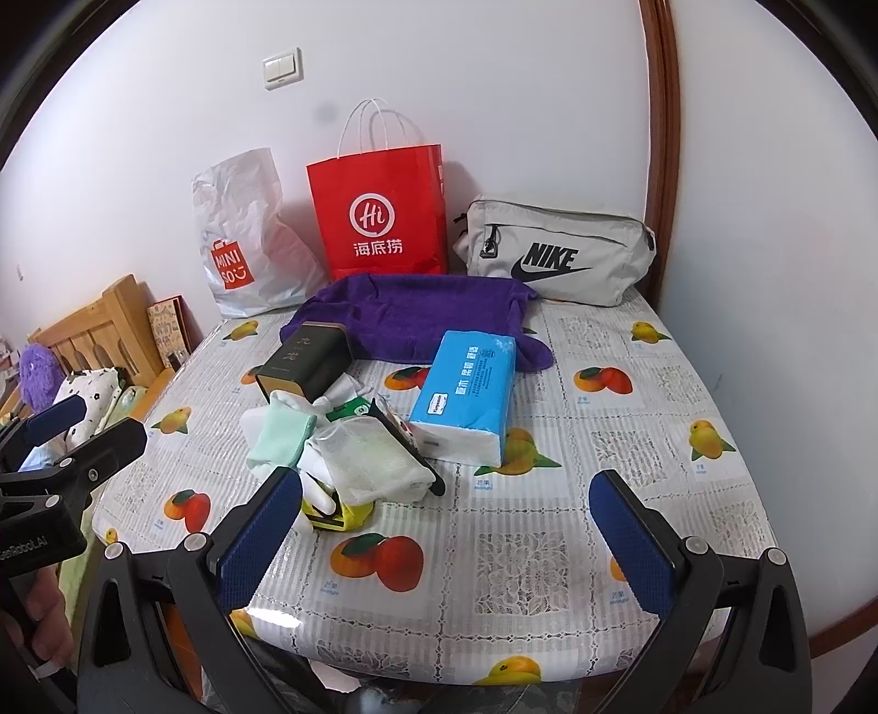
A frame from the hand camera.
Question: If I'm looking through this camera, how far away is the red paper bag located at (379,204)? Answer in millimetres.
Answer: Roughly 536 millimeters.

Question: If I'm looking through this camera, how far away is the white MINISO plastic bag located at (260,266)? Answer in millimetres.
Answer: Roughly 529 millimeters.

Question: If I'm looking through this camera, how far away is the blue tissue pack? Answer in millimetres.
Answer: Roughly 318 millimeters.

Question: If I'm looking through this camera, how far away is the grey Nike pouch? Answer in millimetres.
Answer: Roughly 529 millimeters.

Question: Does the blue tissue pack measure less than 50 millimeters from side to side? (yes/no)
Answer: no

